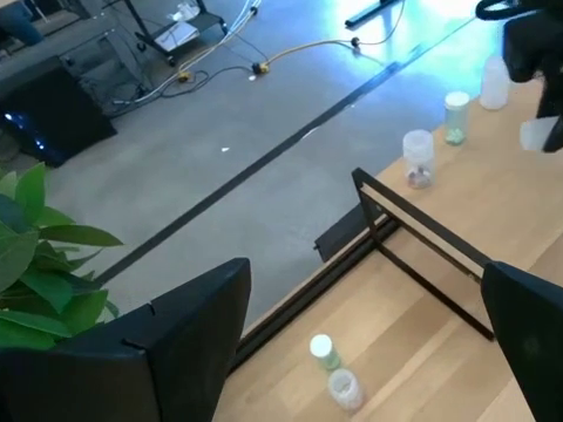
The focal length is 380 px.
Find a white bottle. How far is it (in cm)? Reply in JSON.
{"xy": [495, 82], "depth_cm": 46.7}
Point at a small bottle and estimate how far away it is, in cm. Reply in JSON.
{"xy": [459, 99], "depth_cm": 42.5}
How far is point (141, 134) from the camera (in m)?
2.456
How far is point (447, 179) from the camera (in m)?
0.437
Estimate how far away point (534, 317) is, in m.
0.081
